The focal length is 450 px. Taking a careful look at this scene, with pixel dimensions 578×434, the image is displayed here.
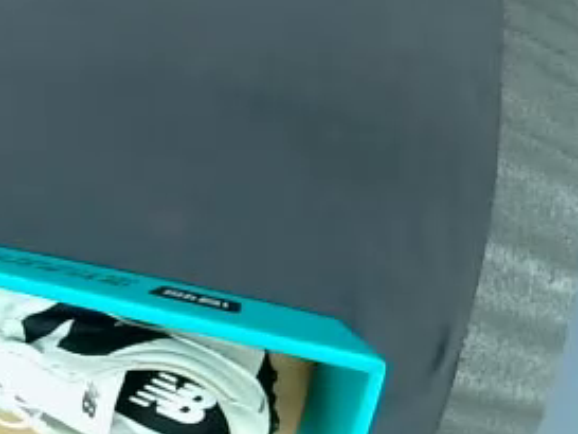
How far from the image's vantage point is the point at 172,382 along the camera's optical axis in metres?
0.29

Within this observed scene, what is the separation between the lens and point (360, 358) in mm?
212

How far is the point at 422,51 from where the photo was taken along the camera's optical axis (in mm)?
380

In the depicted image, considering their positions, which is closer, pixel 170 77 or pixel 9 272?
pixel 9 272

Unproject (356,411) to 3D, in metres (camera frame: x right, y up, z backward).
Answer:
(0.038, -0.099, -0.215)

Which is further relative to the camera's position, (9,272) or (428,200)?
(428,200)

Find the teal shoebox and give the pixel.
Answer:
[87, 274]

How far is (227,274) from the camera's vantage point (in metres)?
0.35

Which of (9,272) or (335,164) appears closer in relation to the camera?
(9,272)

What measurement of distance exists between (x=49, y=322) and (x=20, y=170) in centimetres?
15.6

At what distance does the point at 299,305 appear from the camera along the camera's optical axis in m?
0.35

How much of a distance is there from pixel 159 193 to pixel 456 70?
28.6 centimetres

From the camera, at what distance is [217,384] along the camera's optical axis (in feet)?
0.83

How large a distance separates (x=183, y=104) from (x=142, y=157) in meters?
0.06

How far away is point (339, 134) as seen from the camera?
366mm

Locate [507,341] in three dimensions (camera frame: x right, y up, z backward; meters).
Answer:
(0.205, -0.101, -0.368)

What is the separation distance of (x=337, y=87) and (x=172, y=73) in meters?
0.14

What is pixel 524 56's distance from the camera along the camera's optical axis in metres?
0.39
